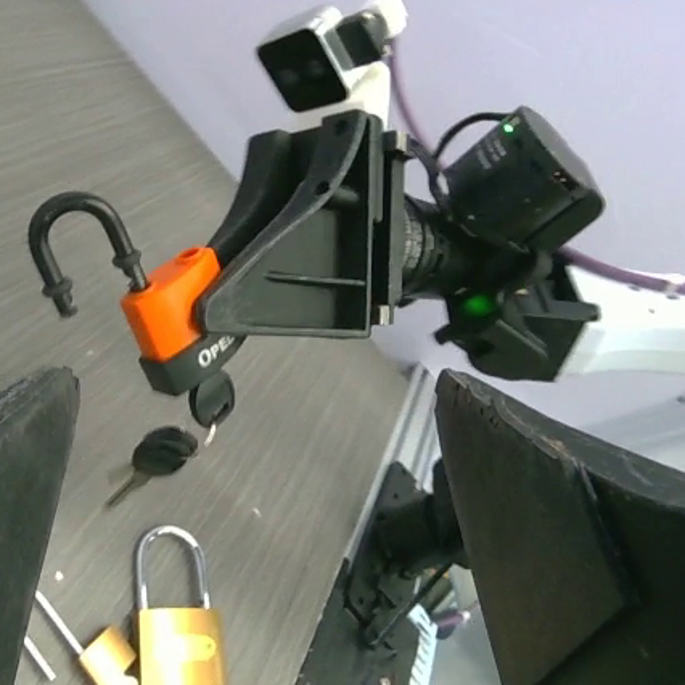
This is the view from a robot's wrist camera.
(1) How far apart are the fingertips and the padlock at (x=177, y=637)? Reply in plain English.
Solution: Straight-line range from the fingertips to the padlock at (x=177, y=637): 0.334 m.
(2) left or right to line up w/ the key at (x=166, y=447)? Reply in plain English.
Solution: For alignment with the key at (x=166, y=447), the direction of travel is left.
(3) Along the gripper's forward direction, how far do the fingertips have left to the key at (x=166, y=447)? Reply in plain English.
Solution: The forward distance from the fingertips along the gripper's axis to the key at (x=166, y=447) is 0.040 m.
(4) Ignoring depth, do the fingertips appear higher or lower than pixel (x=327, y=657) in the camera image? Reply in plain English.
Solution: The fingertips are higher in the camera image.
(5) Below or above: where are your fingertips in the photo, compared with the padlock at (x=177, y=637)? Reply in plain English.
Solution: The fingertips appear above the padlock at (x=177, y=637) in the photo.
